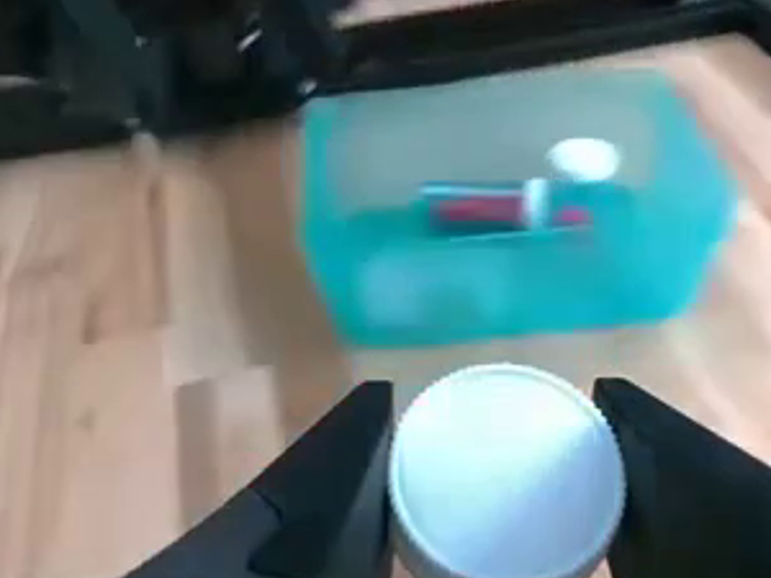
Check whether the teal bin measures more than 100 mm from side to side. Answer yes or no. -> yes
